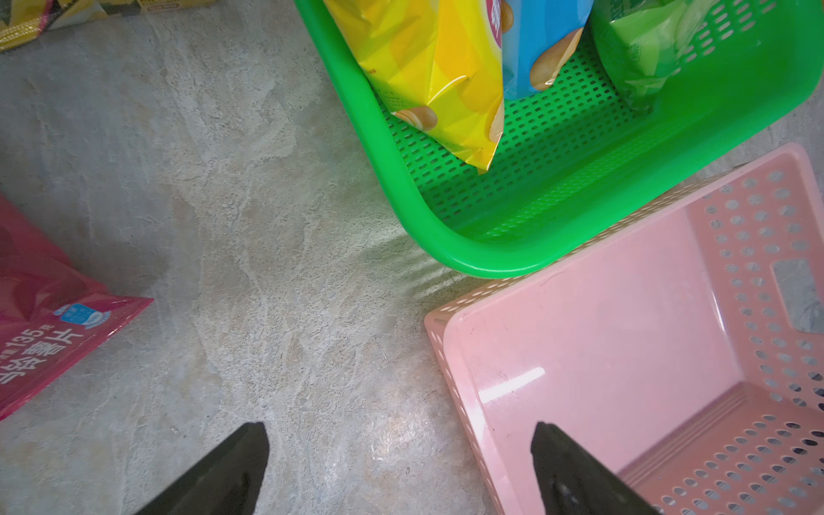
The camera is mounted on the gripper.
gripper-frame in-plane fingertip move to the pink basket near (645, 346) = 23.9 cm to the right and 10.4 cm down
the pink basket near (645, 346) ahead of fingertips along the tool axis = 15.7 cm
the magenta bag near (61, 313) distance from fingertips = 17.8 cm
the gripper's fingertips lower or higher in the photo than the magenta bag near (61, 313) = lower
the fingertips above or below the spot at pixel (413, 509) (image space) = above
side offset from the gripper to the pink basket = 23.9 cm to the right
